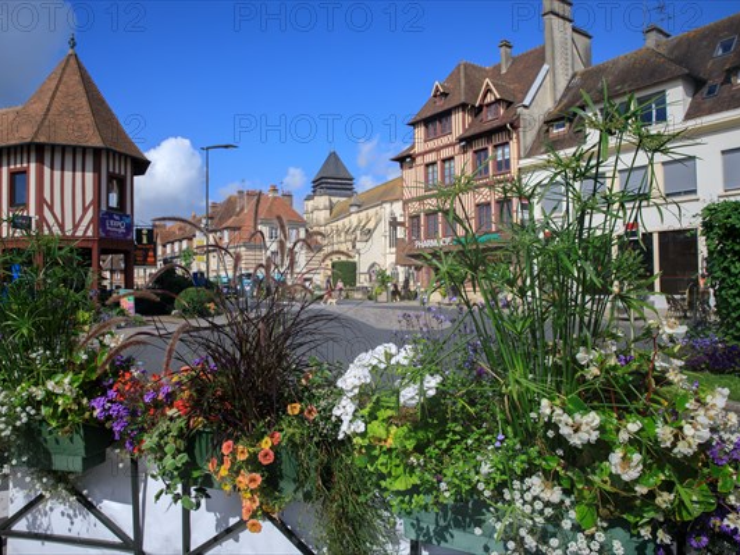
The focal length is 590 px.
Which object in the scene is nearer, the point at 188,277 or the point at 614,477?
the point at 614,477

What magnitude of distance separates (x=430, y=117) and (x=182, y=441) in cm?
3149

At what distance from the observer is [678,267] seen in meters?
20.7

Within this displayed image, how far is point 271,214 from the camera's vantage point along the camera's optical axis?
253 centimetres

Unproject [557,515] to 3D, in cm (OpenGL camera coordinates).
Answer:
(55, -70, -174)

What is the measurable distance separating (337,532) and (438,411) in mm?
549

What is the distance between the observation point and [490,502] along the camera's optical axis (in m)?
1.75

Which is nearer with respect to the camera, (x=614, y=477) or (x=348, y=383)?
(x=614, y=477)

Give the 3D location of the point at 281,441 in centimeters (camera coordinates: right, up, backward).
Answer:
(-32, -59, -210)

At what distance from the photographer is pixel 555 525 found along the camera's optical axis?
174 cm

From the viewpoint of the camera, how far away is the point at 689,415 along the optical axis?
5.59 feet

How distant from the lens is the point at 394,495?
1.95m

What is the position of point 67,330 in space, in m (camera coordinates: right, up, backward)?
(-1.41, -0.25, -2.73)

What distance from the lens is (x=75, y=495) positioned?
8.86 feet

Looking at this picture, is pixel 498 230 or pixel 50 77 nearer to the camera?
pixel 498 230

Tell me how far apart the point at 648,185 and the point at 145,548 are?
2.56 metres

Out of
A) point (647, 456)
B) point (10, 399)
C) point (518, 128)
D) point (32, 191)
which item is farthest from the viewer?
point (518, 128)

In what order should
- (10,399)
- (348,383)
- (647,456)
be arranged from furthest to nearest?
(10,399)
(348,383)
(647,456)

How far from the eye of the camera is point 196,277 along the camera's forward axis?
2568 mm

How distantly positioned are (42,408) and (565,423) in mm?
2132

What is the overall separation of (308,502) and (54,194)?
789 inches

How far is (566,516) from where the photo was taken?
5.60ft

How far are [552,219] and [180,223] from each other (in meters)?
1.46
